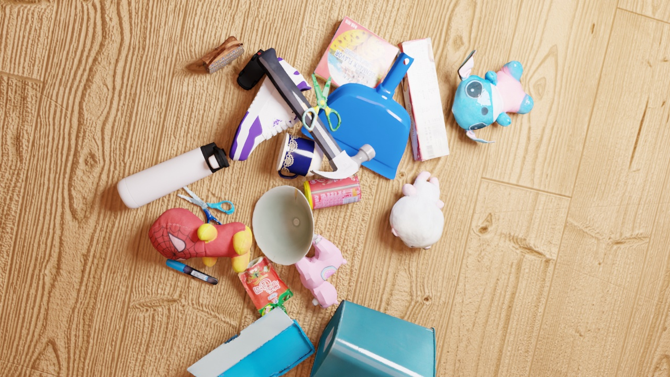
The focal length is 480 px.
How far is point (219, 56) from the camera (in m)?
0.938
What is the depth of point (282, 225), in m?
1.035
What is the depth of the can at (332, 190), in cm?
108.3
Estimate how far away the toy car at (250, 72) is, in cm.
105.0
